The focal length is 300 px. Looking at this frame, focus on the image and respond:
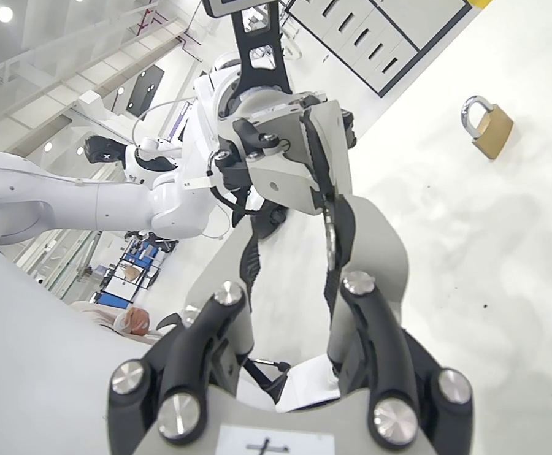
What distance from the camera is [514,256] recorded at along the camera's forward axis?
236 millimetres

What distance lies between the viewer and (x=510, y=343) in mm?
212

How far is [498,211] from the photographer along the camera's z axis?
10.40 inches

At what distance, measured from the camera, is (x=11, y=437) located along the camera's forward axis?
271 mm

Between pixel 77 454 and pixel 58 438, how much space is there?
0.082 feet

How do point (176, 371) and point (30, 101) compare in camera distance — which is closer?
point (176, 371)

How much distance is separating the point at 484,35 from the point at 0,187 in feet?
2.338

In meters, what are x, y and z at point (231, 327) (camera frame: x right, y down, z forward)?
(-0.012, 0.029, 0.085)

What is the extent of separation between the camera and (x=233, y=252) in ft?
0.356

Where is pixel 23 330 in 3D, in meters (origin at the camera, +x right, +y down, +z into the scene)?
(-0.277, 0.114, 0.312)

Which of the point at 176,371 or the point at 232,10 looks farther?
the point at 232,10

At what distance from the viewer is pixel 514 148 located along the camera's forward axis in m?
0.278

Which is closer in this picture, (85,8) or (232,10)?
(232,10)

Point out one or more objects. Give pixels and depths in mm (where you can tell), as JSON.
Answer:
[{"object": "key", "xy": [331, 231]}, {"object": "brass padlock", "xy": [487, 127], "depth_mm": 279}]

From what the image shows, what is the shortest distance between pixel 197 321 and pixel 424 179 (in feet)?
1.207

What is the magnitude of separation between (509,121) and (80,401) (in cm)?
53.4

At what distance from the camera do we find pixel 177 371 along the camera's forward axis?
0.070m

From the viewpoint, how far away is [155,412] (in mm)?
71
